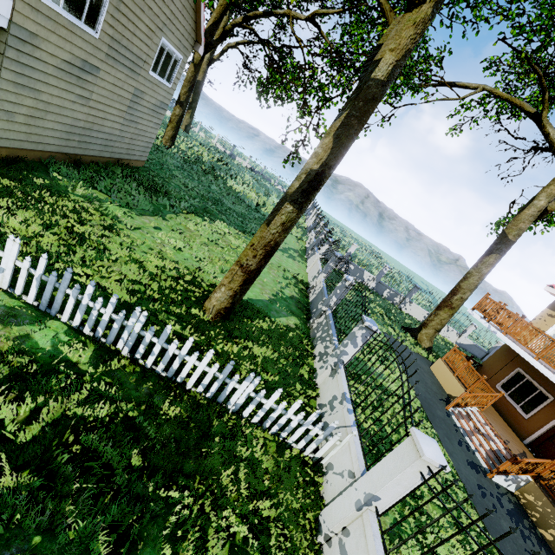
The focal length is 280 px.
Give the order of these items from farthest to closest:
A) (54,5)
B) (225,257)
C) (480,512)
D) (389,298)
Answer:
(389,298) > (225,257) > (480,512) > (54,5)

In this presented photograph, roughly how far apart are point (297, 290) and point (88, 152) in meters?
10.1

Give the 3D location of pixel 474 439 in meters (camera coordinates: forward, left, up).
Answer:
(10.51, -7.47, -6.12)

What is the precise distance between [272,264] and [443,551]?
10972 mm

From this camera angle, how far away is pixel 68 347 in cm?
443

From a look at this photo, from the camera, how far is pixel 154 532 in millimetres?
3369

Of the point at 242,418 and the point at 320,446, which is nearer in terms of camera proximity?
the point at 242,418

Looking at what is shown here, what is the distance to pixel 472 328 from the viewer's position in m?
23.8

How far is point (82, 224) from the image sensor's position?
7500 mm

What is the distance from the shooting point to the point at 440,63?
15961 mm

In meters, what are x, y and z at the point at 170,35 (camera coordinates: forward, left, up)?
(11.09, 4.28, 9.69)

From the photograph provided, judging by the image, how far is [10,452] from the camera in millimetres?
3340

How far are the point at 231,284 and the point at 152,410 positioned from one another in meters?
3.23

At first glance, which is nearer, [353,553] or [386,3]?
[353,553]

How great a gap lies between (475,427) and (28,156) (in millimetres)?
18365

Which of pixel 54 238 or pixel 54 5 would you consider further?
pixel 54 5

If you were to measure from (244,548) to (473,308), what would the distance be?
14.4m

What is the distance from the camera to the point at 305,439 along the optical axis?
17.4ft

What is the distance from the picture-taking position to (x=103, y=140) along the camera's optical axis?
11.1m

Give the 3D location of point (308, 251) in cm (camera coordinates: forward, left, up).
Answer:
(1962, -218, 181)

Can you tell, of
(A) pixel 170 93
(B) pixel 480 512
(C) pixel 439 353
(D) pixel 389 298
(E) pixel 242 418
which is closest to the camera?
(E) pixel 242 418

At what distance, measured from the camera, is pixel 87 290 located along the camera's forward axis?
15.0 feet

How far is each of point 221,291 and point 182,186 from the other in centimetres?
1130
